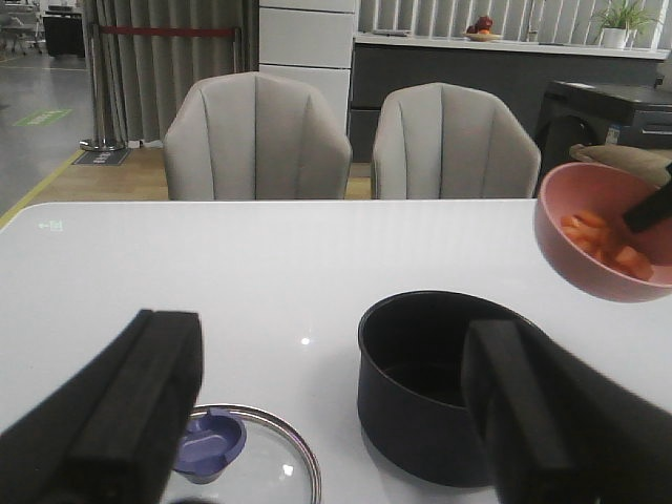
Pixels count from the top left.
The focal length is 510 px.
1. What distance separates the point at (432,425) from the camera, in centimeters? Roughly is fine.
38 centimeters
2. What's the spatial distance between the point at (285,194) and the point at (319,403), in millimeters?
999 millimeters
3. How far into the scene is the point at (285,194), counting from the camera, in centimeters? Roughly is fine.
144 centimeters
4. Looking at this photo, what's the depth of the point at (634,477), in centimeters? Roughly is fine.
7 centimeters
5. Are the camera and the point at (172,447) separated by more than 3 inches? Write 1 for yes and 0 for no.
1
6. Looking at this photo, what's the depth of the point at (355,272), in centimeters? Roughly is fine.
74 centimeters
